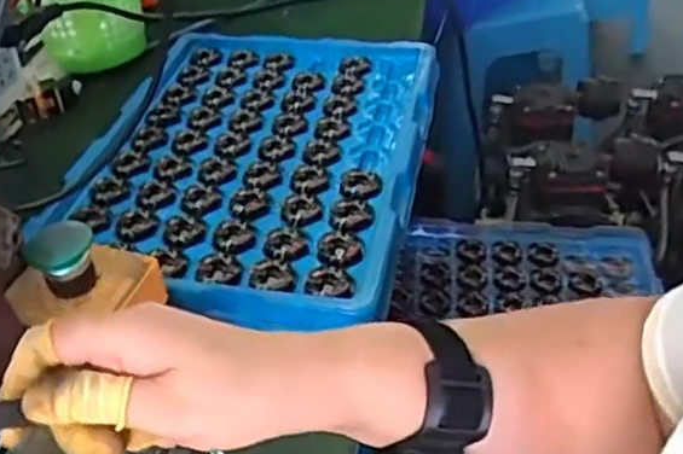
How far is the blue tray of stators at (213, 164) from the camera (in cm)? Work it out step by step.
Endpoints: (29, 224), (408, 221)
Actual span ≈ 32.2 cm
Span in pixels = sqrt((408 - 29)^2 + (224 - 221)^2) = 379 px
Focal length ≈ 780 px
Distance = focal length * actual span / span in pixels = 780 * 32.2 / 379 = 66.3 cm
